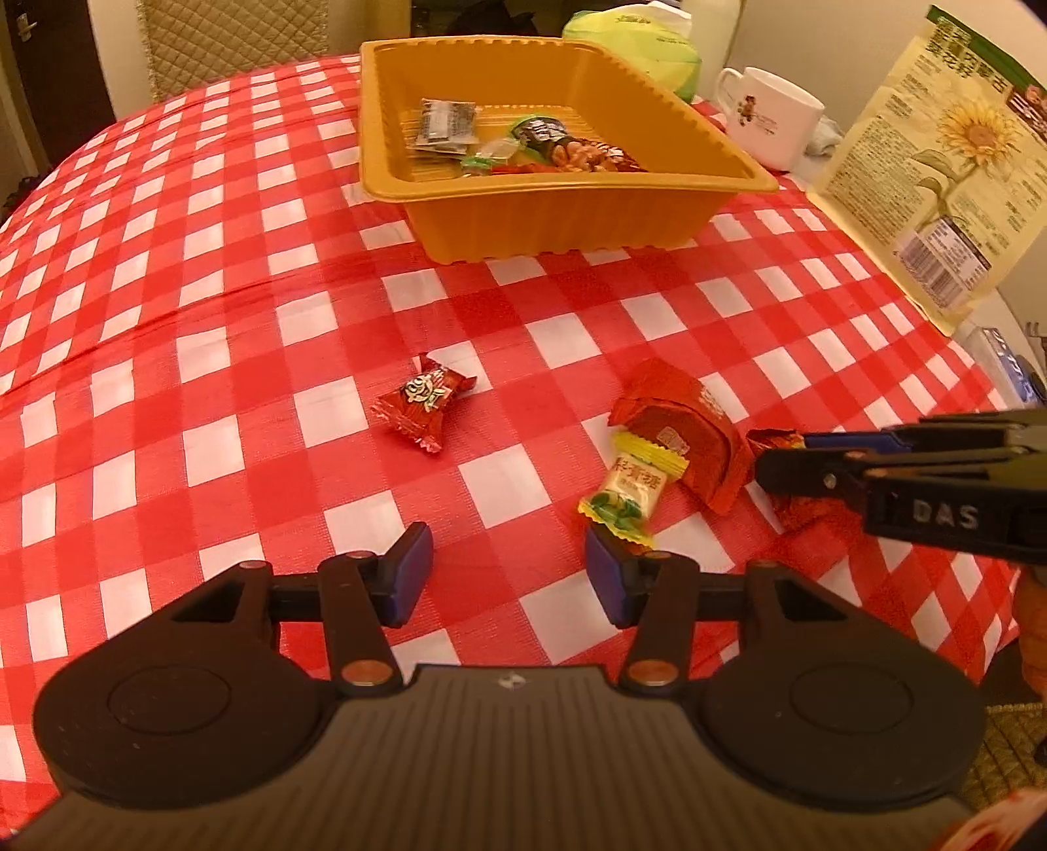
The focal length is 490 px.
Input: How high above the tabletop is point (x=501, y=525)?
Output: around 0.0 cm
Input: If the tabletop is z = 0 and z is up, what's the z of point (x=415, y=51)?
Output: around 5.3 cm
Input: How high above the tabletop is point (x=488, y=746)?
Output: around 11.2 cm
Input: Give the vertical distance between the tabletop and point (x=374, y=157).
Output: around 6.3 cm
